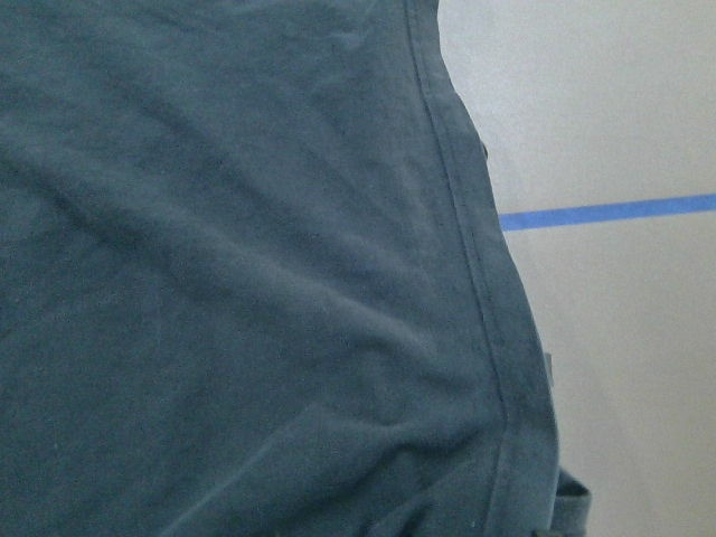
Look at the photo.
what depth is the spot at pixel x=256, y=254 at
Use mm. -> 258 mm.
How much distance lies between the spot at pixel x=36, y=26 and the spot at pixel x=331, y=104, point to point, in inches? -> 7.2 in.
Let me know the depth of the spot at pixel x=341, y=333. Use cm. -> 24.3 cm.
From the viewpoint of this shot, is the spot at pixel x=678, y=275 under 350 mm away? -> Yep.
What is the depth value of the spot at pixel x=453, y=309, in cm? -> 25.1 cm.
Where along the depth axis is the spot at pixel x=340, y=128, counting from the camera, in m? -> 0.283 m.
